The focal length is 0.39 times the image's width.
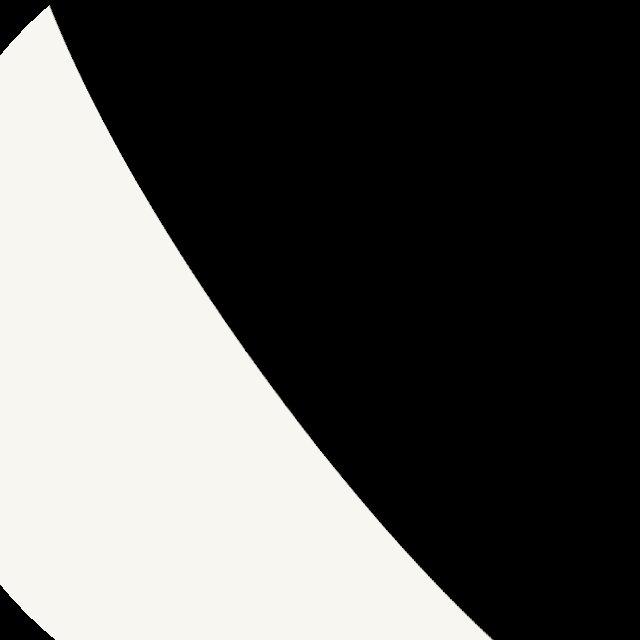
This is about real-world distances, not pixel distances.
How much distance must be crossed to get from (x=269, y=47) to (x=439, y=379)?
298mm

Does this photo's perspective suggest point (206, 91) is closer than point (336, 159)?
No

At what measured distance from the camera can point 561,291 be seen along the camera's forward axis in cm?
6.7

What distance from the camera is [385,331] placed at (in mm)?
247

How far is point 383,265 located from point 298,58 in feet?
0.516

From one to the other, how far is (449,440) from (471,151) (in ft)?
1.016

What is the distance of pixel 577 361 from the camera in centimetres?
7.0

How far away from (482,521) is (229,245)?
139.3cm

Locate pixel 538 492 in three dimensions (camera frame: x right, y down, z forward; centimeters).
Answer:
(20.7, 16.3, 13.0)

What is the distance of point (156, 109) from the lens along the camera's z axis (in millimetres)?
659

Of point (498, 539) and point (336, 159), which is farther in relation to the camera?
point (498, 539)

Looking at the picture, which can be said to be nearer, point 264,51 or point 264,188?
point 264,51

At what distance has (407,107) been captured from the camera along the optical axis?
0.076m

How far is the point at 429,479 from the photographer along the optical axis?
51.9 centimetres

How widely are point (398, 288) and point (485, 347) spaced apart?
0.077 meters

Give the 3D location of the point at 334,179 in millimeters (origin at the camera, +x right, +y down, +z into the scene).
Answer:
(10, -99, 157)

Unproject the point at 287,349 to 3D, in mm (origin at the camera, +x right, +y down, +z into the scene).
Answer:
(-163, 148, 1245)

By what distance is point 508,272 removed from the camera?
89 mm

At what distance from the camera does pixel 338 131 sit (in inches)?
4.70

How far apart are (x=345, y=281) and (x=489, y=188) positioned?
0.188 metres

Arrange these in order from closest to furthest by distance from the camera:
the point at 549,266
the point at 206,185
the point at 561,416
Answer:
1. the point at 549,266
2. the point at 561,416
3. the point at 206,185

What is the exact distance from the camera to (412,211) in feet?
0.393

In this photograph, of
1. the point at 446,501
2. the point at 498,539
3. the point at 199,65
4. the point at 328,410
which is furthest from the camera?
the point at 328,410
